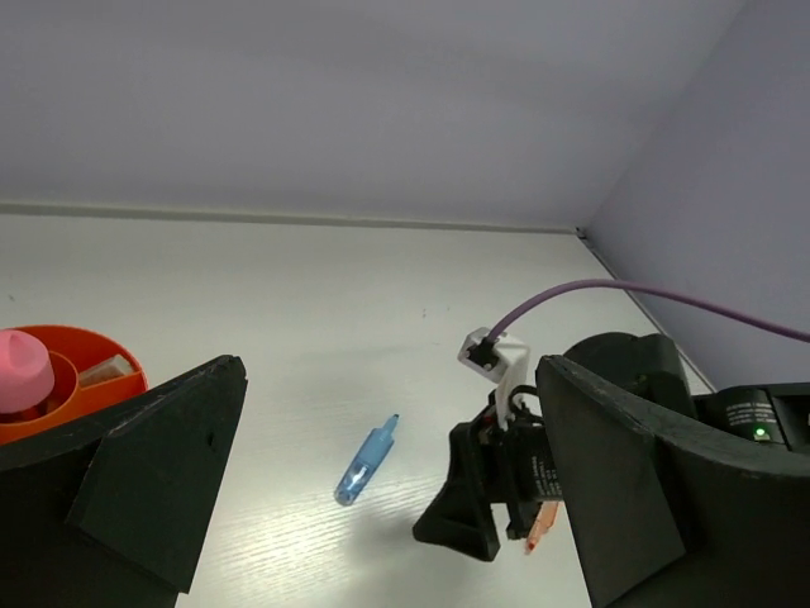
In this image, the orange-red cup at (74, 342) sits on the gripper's left.
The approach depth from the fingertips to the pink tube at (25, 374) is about 7 centimetres.
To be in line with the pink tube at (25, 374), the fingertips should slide 22 centimetres left.
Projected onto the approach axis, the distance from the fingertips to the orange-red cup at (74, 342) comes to 14 centimetres.
